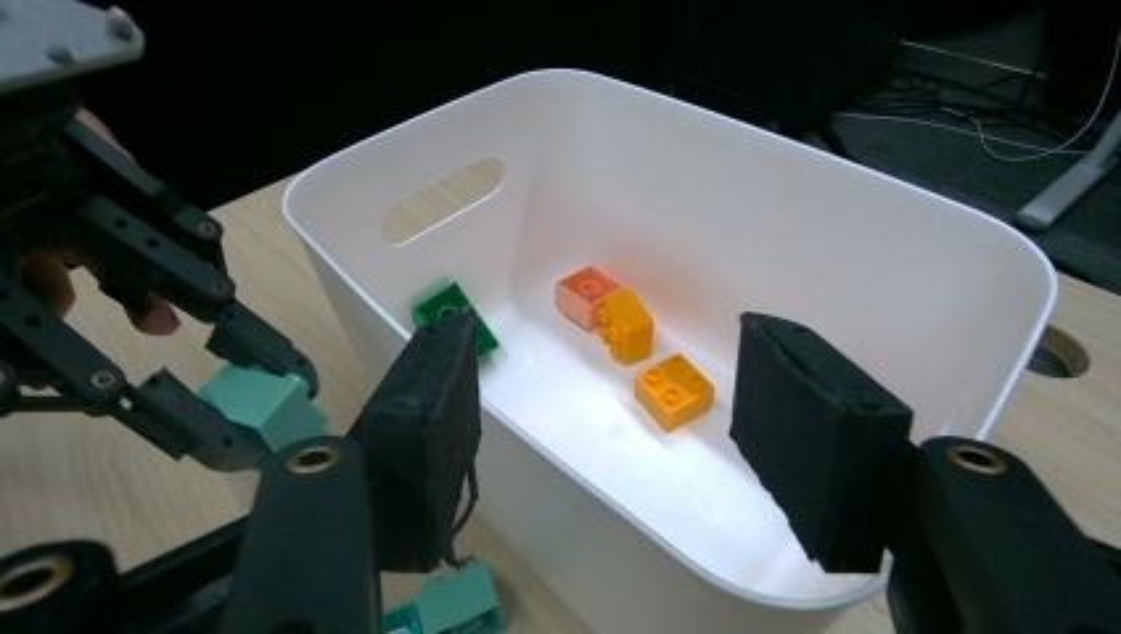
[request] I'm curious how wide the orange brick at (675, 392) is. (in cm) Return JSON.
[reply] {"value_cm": 3.4}
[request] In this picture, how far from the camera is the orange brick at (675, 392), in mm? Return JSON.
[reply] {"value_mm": 311}
